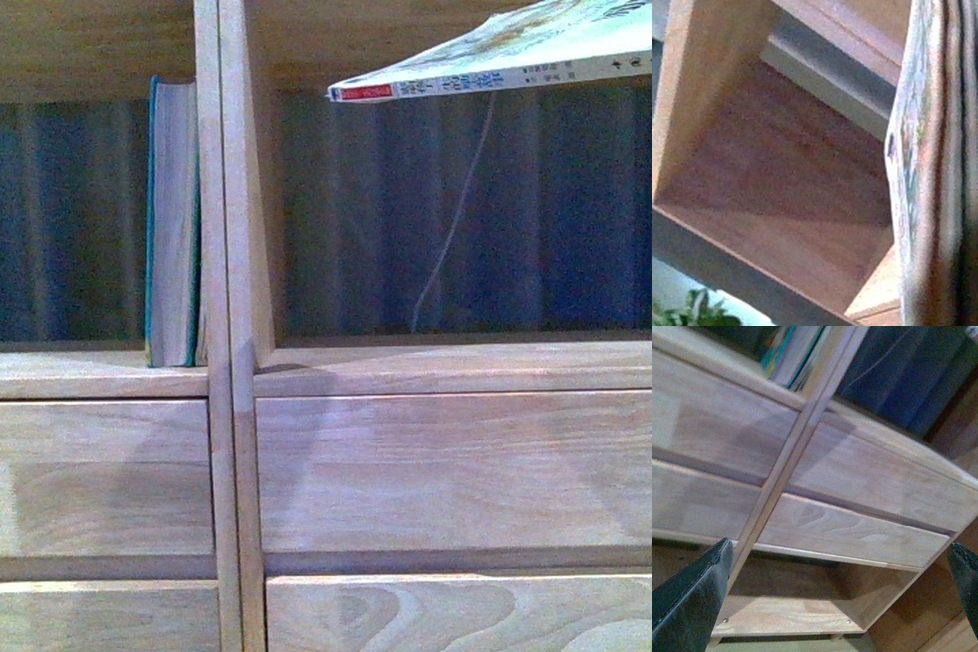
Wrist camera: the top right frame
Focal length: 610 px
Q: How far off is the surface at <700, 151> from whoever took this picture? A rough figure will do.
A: about 100 centimeters
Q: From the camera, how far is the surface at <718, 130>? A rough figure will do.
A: about 102 centimeters
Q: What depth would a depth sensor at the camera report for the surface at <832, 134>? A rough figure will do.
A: about 107 centimeters
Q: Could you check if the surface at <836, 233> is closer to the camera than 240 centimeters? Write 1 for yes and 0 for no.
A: 1
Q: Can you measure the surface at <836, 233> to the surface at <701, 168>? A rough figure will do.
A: about 24 centimeters
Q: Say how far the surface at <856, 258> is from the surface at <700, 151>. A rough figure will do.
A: about 30 centimeters
